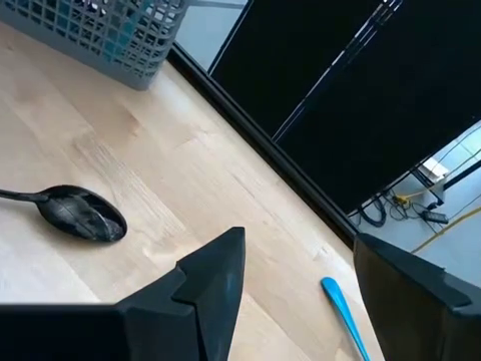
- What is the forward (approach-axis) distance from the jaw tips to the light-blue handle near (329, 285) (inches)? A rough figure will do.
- 8 inches
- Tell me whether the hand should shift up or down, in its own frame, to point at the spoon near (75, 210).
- Down
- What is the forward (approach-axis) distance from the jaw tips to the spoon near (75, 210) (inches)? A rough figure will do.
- 5 inches
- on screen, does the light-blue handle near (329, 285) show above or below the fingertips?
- Below
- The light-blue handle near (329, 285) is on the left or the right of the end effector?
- Right
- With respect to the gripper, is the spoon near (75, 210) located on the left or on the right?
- Left
